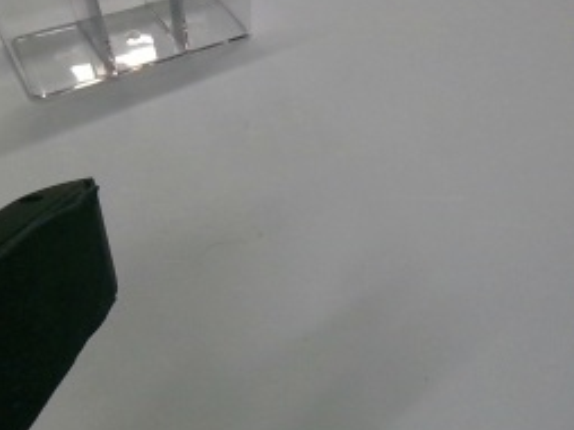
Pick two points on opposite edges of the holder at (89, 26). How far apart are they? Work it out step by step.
Real size ≈ 12.2 cm
Edge pixels: (1, 36), (242, 36)
Apparent size = 242 - 1 = 241 px
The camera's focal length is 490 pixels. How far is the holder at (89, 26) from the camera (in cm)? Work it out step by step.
Distance from the camera = focal length * real size / apparent size = 490 * 12.2 / 241 = 24.8 cm
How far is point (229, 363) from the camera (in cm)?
17.4
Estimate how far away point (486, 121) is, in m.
0.26
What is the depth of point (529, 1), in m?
0.34
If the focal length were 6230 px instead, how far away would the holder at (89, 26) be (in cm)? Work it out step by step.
Distance from the camera = focal length * real size / apparent size = 6230 * 12.2 / 241 = 315.4 cm
